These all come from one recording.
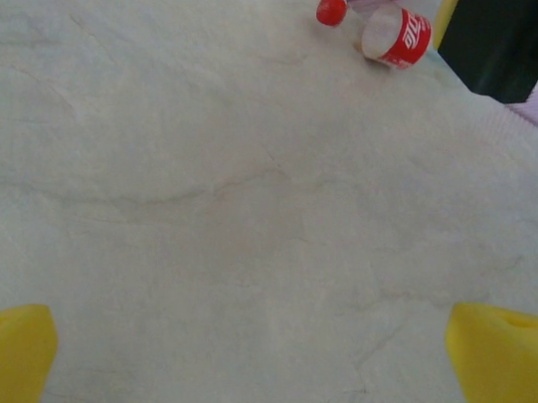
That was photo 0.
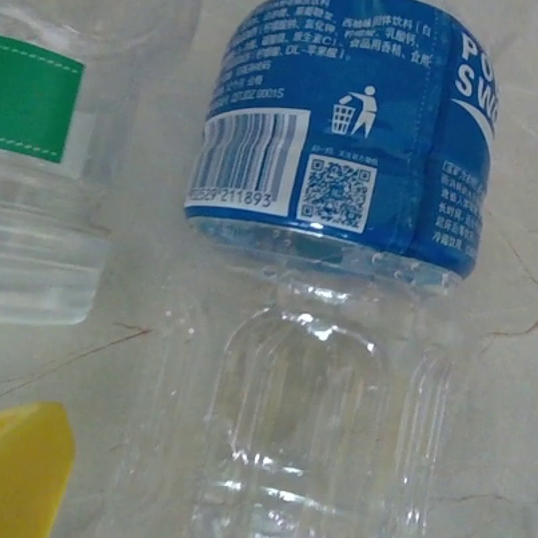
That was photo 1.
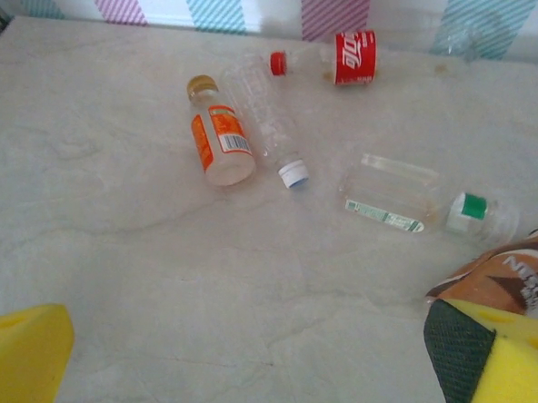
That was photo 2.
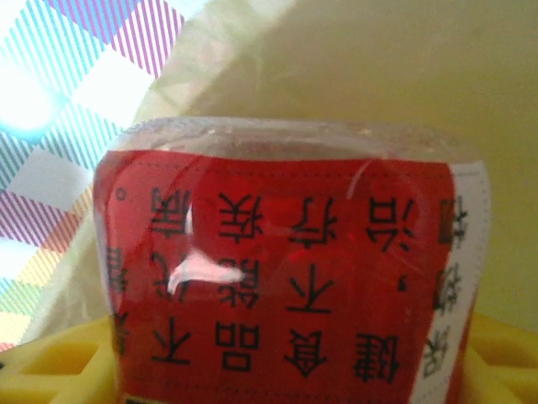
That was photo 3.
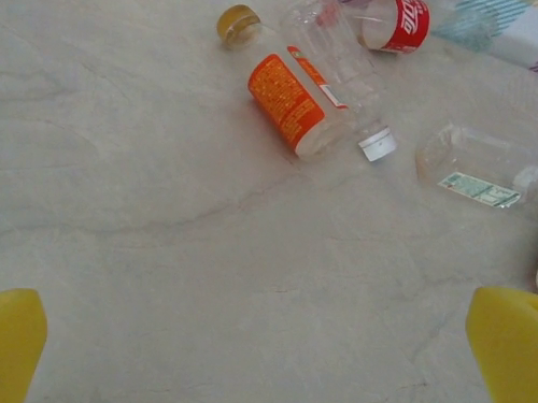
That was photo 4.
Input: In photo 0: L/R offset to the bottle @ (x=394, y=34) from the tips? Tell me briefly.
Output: My estimate is 15.9 centimetres right.
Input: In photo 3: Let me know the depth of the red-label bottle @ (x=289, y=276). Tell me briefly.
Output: I'd estimate 5.4 centimetres.
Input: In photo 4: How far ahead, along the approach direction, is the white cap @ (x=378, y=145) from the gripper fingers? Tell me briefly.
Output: Around 28.2 centimetres to go.
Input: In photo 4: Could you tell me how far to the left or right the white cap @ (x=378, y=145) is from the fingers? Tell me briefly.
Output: Approximately 11.5 centimetres right.
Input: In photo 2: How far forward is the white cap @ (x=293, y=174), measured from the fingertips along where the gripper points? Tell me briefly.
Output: Approximately 29.5 centimetres.
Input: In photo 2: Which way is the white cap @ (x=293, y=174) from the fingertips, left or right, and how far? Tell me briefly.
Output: Probably 5.4 centimetres right.
